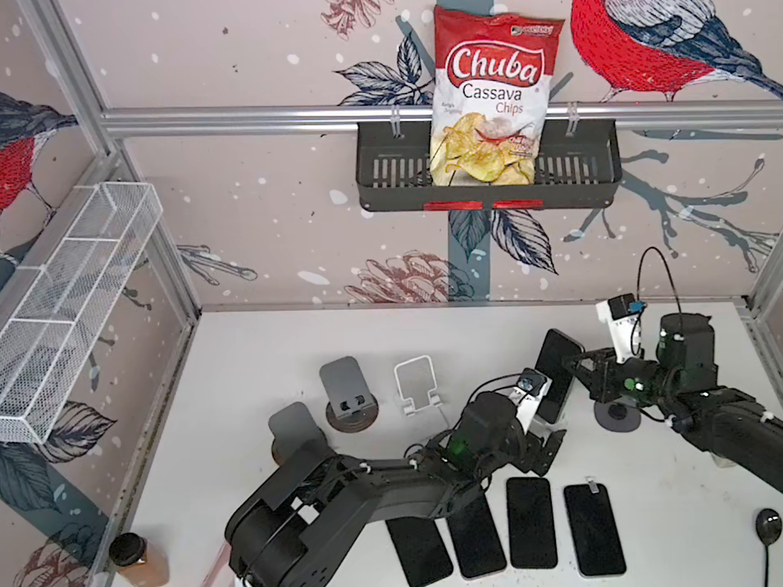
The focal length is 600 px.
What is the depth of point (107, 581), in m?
0.884
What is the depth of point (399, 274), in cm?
122.2
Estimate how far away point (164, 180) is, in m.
1.054
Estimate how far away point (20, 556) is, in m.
0.805
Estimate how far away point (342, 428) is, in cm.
104.0
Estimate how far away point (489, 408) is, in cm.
75.0
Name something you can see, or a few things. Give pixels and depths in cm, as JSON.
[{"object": "black phone", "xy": [590, 515], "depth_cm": 97.6}, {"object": "grey round phone stand", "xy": [621, 420], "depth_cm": 105.8}, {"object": "purple edged phone on stand", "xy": [478, 549], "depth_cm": 90.2}, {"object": "white wire phone stand", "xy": [416, 379], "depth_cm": 99.7}, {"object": "red cassava chips bag", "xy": [485, 130], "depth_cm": 88.0}, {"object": "white wire mesh basket", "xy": [13, 386], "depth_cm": 71.5}]
